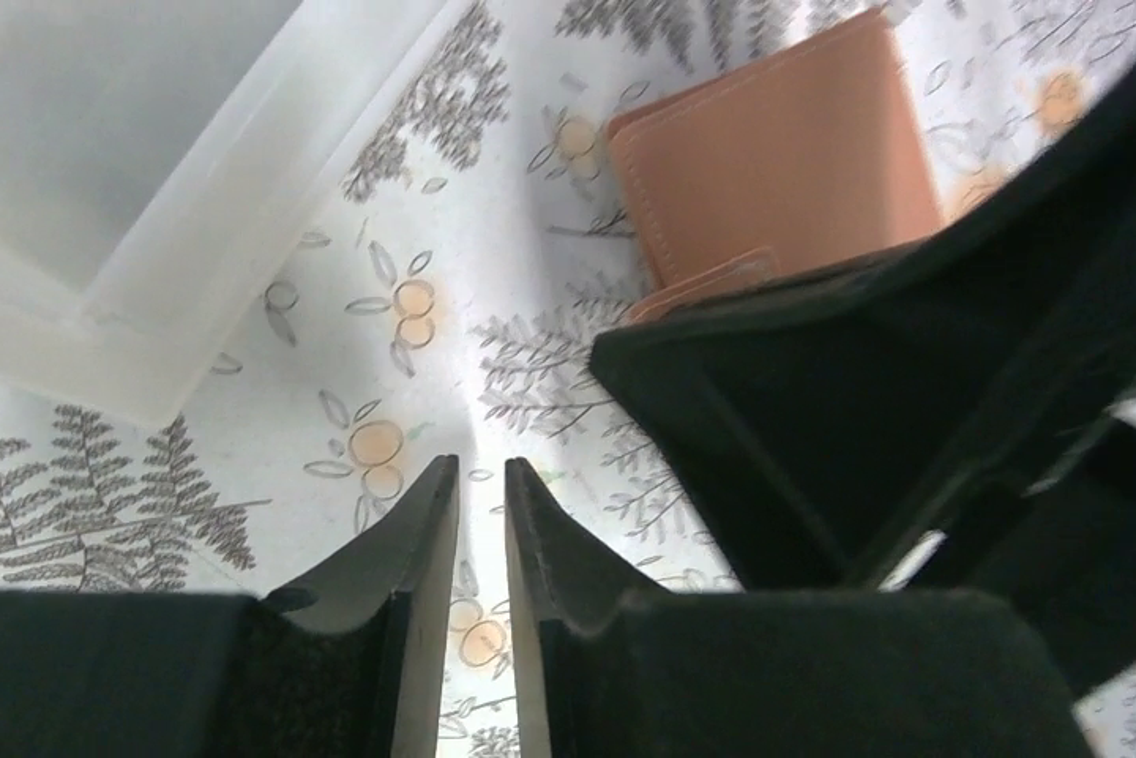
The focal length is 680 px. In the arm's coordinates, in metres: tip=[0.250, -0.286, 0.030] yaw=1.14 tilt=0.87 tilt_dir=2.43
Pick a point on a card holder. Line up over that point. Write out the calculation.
Card holder: pixel (770, 165)
Where the gripper would land: (453, 455)
Offset right in the image ≈ 0.076 m
Offset up in the image ≈ 0.074 m
Image right, in the arm's axes = (cos(yaw), sin(yaw)) = (cos(1.14), sin(1.14)) = (0.418, 0.909)
Image up, in the arm's axes = (-sin(yaw), cos(yaw)) = (-0.909, 0.418)
Move = offset right · image right + offset up · image up = 0.076 · (0.418, 0.909) + 0.074 · (-0.909, 0.418) = (-0.035, 0.100) m
Goal = tip + move = (0.250, -0.286) + (-0.035, 0.100) = (0.215, -0.186) m
Distance to move = √((-0.035)² + 0.100²) = 0.106 m
Lined up already (within 0.02 m)? 0.106 ≥ 0.02, so no
